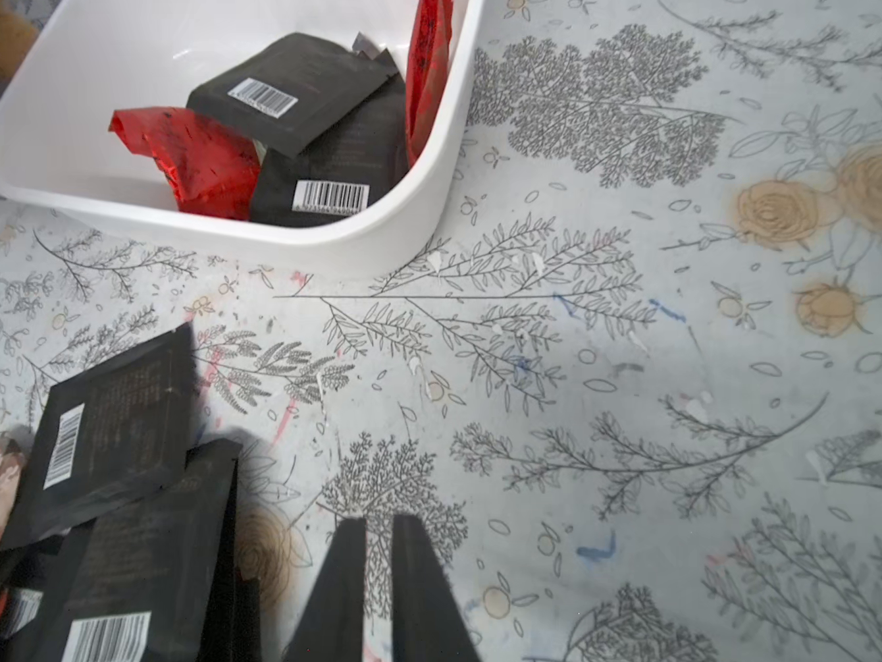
Q: Which is closer to the manipulator's fingertips, the barcode seen at 262,97 or the white rounded plastic storage box seen at 188,0? Answer in a sentence.
A: Of the two candidates, the barcode seen at 262,97 and the white rounded plastic storage box seen at 188,0, the one nearest the TCP is the barcode.
